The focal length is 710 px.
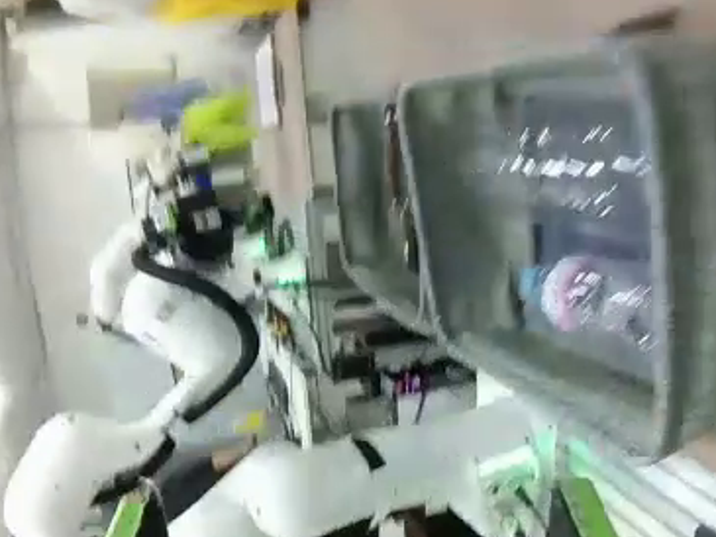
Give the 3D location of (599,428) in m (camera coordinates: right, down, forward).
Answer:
(0.145, 0.094, 0.402)

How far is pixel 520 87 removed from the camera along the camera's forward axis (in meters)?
0.546

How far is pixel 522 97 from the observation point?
55.6cm

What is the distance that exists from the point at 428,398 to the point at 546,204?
69.53 inches

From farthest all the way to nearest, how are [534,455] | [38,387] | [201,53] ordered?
1. [201,53]
2. [38,387]
3. [534,455]

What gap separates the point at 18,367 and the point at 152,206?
4.499 m

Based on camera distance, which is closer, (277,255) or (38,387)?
(277,255)

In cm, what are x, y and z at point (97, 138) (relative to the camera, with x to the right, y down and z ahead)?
(-216.5, -111.1, 560.5)

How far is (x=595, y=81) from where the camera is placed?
0.448m

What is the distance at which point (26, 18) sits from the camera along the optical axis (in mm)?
5382

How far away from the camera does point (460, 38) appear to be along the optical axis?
684 millimetres

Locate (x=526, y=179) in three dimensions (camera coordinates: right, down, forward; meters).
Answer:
(0.138, -0.074, 0.570)

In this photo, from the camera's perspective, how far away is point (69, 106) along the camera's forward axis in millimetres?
5534

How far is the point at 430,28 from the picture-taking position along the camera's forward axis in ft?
2.455

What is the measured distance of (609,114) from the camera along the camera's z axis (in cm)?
45.7

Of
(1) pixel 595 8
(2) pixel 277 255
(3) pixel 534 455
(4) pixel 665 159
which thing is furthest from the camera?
(2) pixel 277 255

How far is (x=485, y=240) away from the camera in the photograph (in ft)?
1.992

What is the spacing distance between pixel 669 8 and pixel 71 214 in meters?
5.821

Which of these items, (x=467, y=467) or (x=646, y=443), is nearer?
(x=646, y=443)

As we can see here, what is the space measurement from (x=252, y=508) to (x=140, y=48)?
17.978ft

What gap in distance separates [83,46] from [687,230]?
238.00 inches

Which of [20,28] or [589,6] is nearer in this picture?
[589,6]

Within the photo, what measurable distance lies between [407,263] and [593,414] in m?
0.502
